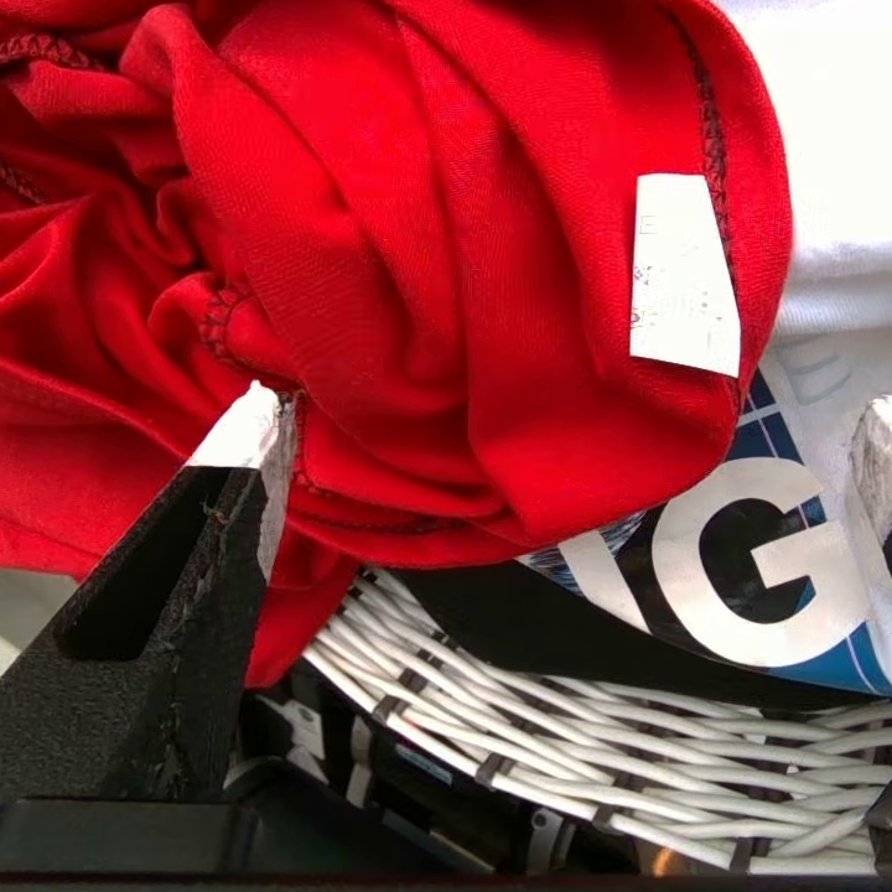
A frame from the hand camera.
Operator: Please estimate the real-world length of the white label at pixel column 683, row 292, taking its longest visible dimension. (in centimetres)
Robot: 2.7 cm
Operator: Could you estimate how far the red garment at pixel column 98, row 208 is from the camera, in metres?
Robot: 0.177 m
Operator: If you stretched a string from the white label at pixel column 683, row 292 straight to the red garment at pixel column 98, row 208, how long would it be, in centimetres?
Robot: 13.3 cm
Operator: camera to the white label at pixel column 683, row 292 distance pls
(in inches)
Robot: 4.7 in
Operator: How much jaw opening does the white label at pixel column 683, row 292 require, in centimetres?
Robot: 1.4 cm
